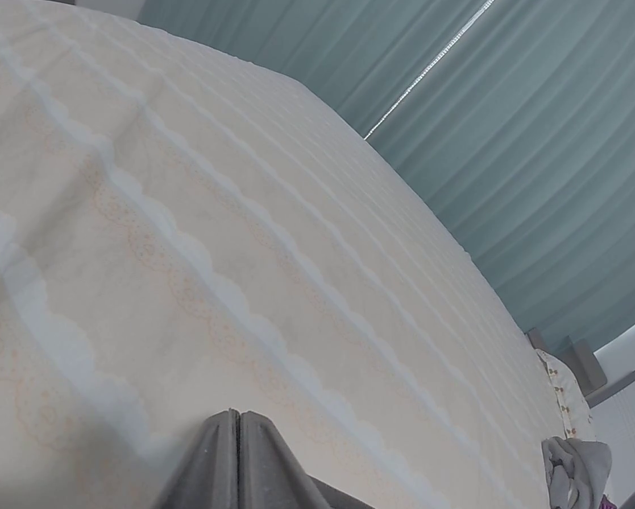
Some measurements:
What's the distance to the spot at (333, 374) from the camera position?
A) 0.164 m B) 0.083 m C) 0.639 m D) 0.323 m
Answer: A) 0.164 m
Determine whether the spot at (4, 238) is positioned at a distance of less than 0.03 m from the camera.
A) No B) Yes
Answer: A) No
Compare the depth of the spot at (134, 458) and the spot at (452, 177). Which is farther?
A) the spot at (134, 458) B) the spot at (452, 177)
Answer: B) the spot at (452, 177)
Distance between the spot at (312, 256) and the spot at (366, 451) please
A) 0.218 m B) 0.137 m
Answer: B) 0.137 m
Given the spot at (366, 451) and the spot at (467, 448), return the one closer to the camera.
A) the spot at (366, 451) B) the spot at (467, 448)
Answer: A) the spot at (366, 451)
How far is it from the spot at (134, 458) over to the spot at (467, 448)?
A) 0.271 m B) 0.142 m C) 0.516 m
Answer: A) 0.271 m
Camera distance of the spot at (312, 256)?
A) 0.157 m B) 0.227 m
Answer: B) 0.227 m
